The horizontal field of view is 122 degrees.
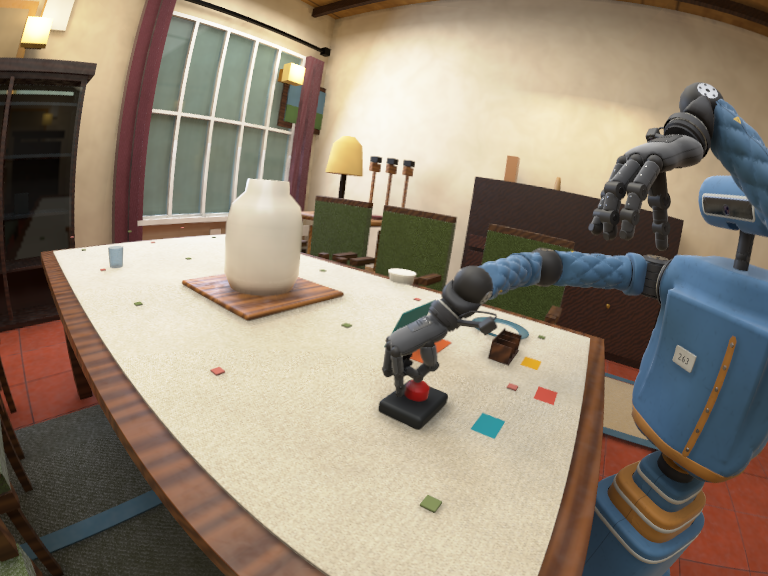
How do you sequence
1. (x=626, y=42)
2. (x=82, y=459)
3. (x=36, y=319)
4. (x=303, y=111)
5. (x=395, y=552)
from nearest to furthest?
(x=395, y=552) < (x=82, y=459) < (x=36, y=319) < (x=626, y=42) < (x=303, y=111)

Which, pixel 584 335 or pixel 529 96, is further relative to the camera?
pixel 529 96

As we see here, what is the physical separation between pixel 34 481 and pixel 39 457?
0.497 ft

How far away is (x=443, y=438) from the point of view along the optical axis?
571mm

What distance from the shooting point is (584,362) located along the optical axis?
0.946 meters

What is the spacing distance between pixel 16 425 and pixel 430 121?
4794mm

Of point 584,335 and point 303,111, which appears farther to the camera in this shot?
point 303,111

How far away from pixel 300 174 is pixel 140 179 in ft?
7.628

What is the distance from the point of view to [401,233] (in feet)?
7.846

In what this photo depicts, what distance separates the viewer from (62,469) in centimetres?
92.4

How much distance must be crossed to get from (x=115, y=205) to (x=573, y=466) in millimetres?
4005

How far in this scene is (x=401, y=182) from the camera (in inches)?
177.48

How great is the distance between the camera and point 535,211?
3.174 metres

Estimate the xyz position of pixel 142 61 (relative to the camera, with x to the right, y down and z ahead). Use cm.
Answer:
(-244.2, -229.0, 257.2)

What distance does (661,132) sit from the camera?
2714 mm

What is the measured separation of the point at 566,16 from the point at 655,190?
435.6cm

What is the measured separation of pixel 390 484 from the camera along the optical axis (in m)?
0.453

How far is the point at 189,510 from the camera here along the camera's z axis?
1.133ft

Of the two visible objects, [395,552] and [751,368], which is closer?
[395,552]

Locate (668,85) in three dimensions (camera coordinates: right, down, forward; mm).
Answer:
(2987, -2126, 2536)

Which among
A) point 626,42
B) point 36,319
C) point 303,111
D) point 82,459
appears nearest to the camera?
point 82,459

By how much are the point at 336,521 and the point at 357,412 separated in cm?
25.0

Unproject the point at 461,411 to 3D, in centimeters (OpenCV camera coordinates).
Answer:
(14.9, 23.8, 65.8)
